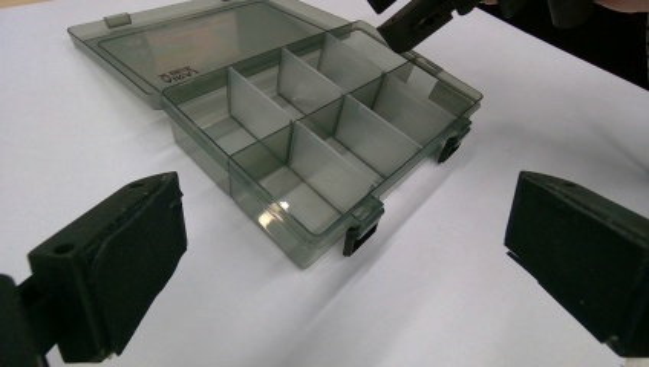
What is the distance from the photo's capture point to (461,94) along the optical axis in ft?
0.876

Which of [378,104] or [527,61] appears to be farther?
[527,61]

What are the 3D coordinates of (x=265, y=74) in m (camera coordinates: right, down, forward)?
(-0.043, -0.082, 0.249)

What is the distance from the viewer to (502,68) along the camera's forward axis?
395 mm

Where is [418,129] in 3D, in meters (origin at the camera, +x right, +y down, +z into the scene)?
(0.074, -0.042, 0.256)

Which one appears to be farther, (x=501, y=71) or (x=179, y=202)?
(x=501, y=71)

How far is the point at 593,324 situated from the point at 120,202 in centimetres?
10.4

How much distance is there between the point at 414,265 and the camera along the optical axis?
201mm

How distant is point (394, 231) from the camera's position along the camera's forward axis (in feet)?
0.700

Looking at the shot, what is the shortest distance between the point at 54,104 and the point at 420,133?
0.854ft

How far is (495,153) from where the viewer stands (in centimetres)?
28.7

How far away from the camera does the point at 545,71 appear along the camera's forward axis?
415 millimetres

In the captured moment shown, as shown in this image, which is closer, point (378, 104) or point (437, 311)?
point (437, 311)

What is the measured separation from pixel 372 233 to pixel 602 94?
40.5 centimetres

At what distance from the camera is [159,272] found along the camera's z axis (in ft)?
0.259

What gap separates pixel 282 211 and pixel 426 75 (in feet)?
0.642

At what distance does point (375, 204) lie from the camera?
179 millimetres

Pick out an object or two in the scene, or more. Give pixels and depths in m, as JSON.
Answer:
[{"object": "box", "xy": [251, 107], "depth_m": 0.222}]
